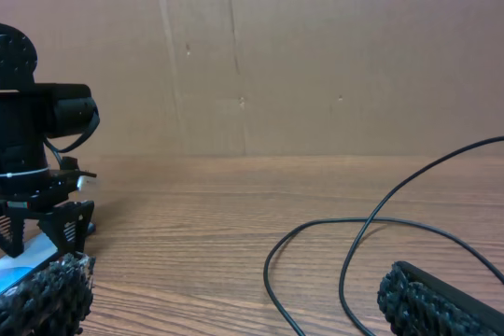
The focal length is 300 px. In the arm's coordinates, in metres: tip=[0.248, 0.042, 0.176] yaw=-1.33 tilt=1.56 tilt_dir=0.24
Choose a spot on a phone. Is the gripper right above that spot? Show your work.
Phone: pixel (9, 270)
Spot straight below the gripper: below the image
Error right in the image ≈ -0.322 m
Error up in the image ≈ 0.220 m
Image right, in the arm's axes = (cos(yaw), sin(yaw)) = (cos(-1.33), sin(-1.33)) = (0.238, -0.971)
Image up, in the arm's axes = (-sin(yaw), cos(yaw)) = (0.971, 0.238)
Move = error right * image right + error up * image up = -0.322 * (0.238, -0.971) + 0.220 * (0.971, 0.238) = (0.137, 0.365) m
New position = tip + move = (0.248, 0.042) + (0.137, 0.365) = (0.385, 0.407) m
Length of the move = sqrt(0.137^2 + 0.365^2) = 0.390 m
Lined up (within 0.02 m)? 0.390 >= 0.02, so no
